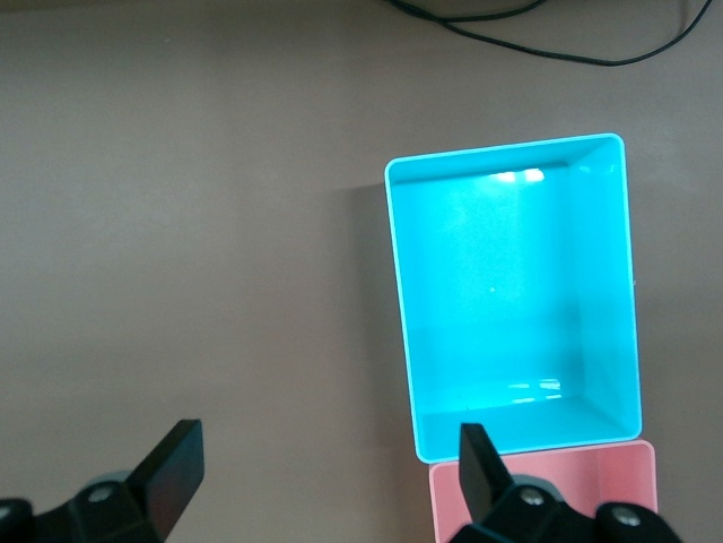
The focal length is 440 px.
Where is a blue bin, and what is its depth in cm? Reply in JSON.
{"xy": [511, 234], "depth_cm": 53.3}
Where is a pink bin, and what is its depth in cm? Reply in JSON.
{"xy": [591, 475], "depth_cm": 55.8}
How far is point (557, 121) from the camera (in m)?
0.529
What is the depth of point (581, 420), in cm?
47.2
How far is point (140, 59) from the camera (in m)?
0.526
